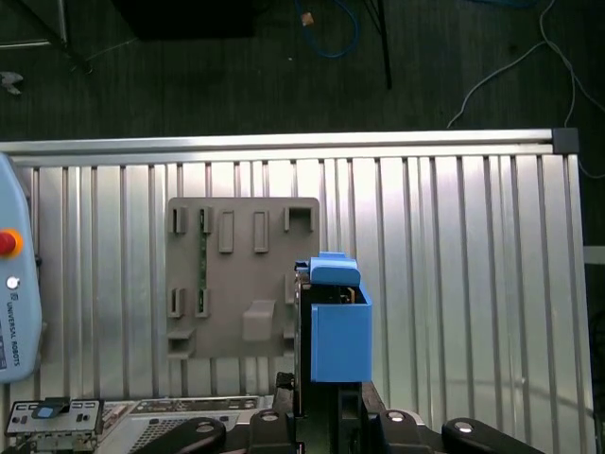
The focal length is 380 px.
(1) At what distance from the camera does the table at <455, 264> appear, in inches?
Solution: Roughly 20.8 in.
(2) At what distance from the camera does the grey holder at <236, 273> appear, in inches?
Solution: Roughly 20.0 in.
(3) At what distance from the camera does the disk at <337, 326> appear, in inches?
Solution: Roughly 4.6 in.
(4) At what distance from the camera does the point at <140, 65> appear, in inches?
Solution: Roughly 53.0 in.
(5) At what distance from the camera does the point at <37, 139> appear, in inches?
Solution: Roughly 52.1 in.
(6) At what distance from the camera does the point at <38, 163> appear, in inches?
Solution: Roughly 20.2 in.
